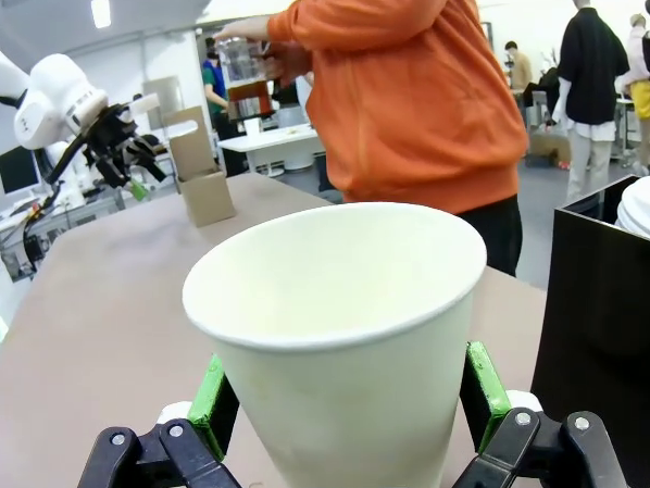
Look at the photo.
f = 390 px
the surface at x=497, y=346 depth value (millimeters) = 295
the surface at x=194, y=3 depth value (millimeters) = 4655
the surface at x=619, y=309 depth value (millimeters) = 152
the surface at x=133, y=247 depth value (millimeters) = 695
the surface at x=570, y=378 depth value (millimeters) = 190
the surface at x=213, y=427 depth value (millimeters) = 100
